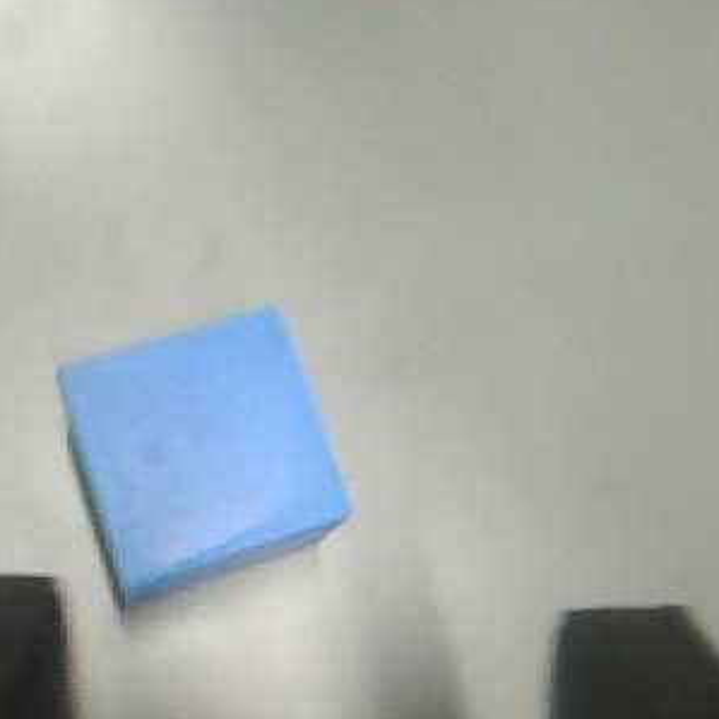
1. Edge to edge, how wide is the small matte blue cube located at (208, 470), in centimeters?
3.6 cm
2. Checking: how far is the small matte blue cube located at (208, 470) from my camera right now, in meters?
0.176 m
